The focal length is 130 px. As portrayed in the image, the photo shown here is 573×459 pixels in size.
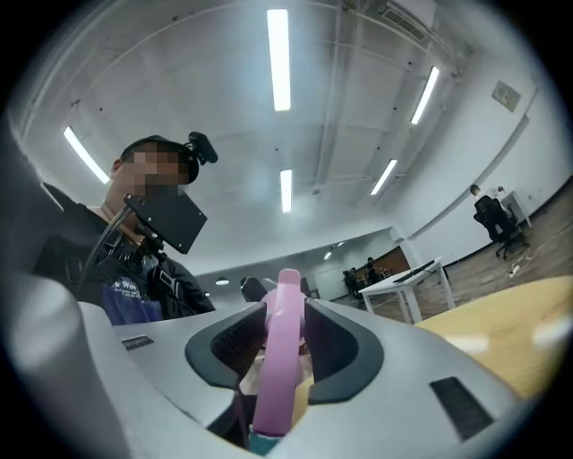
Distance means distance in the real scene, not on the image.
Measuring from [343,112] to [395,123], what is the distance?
6.040 ft

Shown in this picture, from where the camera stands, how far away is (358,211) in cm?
556.1

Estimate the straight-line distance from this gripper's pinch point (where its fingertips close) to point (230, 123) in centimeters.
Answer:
346.2

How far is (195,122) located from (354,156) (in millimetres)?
4250

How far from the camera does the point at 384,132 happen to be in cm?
288.3

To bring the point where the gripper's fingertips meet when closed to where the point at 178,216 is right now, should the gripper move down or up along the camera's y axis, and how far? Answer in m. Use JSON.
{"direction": "up", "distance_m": 0.079}

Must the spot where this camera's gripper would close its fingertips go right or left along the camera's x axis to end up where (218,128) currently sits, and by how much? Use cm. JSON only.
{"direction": "left", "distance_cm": 148.4}

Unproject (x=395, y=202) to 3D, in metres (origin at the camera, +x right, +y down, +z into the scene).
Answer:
(4.689, -1.180, 4.835)

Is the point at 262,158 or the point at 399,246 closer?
the point at 262,158

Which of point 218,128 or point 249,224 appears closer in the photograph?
point 218,128

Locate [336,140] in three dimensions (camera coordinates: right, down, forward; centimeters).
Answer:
(126.3, -225.2, 293.9)

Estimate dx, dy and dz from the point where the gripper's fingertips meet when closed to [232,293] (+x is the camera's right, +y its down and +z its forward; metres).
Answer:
(-2.534, 2.973, 5.709)

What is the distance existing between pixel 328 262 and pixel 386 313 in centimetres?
388.7

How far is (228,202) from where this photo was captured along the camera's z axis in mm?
4241

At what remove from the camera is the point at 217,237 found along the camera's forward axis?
5001 millimetres

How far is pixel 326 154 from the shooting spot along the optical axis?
334.5 cm

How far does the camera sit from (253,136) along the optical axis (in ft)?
9.019

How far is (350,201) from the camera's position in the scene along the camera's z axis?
5.313 metres

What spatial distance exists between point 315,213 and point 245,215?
2768 mm

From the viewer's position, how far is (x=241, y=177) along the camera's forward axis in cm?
364.4

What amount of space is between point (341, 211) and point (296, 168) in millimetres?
2922

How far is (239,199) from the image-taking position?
4276 millimetres

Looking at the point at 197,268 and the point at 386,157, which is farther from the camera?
the point at 197,268

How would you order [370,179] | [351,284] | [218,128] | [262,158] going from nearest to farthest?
[218,128]
[262,158]
[370,179]
[351,284]

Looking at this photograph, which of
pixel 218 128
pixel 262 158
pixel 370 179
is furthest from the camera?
pixel 370 179

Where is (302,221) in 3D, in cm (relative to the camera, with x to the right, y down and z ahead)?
(64.4, -31.0, 537.9)

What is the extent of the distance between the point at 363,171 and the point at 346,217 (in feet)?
6.620
